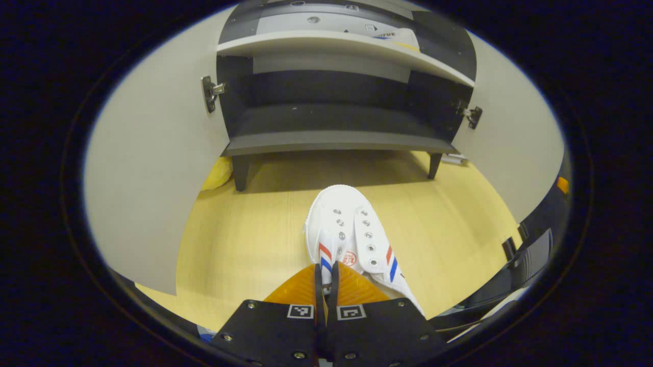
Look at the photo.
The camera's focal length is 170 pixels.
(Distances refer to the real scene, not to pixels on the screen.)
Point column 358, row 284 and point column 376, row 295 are 16 mm apart.
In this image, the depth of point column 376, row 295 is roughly 69 mm.
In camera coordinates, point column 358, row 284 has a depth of 83 mm.
